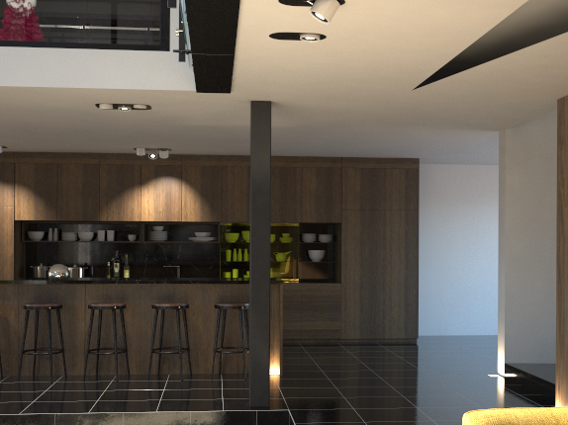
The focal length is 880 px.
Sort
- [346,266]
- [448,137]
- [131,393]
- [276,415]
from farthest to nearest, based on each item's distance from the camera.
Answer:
[346,266], [448,137], [131,393], [276,415]

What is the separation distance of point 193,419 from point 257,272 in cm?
138

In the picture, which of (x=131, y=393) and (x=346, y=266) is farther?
(x=346, y=266)

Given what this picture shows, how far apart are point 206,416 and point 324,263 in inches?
244

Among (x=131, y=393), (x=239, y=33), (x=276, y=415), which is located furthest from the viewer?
(x=131, y=393)

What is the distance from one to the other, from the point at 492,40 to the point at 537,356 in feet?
13.4

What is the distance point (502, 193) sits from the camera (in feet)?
31.3

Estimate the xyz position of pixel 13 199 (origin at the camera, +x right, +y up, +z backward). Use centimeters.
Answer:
(-376, 18, -1235)

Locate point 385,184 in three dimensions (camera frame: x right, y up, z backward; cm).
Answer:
(148, 41, -1276)

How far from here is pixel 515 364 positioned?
930 cm

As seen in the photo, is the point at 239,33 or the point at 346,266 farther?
the point at 346,266

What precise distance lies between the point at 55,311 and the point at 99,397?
170 centimetres

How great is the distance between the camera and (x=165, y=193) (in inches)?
493

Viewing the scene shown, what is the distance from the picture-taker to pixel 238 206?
12.6m

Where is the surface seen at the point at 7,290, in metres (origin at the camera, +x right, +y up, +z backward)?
(-2.96, -0.84, -9.48)

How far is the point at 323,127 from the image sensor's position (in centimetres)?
945

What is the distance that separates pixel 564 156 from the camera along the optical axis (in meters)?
7.33

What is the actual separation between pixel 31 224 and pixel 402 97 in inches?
294

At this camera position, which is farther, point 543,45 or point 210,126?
point 210,126

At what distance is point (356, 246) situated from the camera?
12696 millimetres

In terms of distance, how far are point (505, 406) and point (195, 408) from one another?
2.73 m

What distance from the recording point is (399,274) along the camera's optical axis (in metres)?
12.7

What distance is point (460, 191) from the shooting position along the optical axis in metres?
13.7
